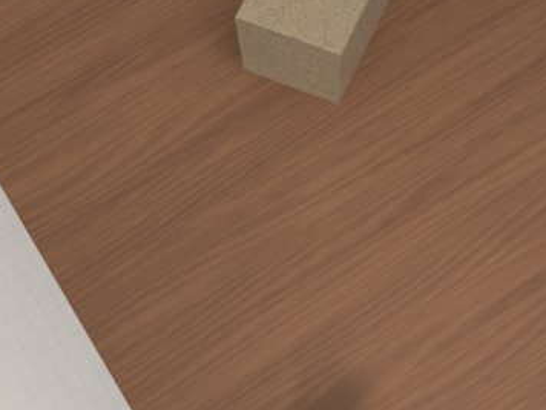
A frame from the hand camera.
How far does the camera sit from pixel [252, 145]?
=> It's 354 millimeters away.
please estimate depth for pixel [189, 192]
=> Somewhere near 347 millimeters.
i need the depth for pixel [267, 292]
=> 325 millimeters from the camera.
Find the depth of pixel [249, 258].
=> Around 332 millimeters.
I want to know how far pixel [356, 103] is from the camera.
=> Maybe 360 millimeters.
